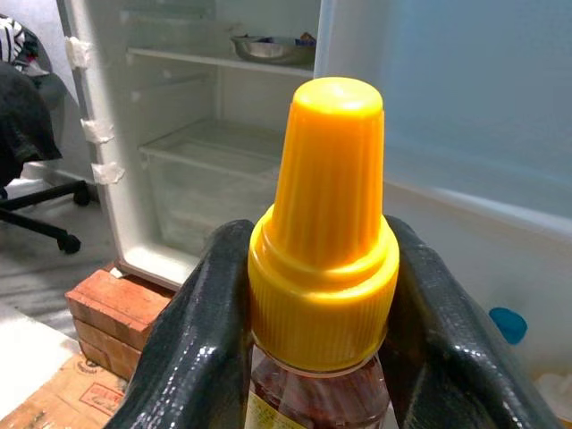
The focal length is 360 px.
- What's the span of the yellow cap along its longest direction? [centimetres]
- It's 5.5 centimetres long.
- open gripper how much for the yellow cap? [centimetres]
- I'd say 2.5 centimetres.
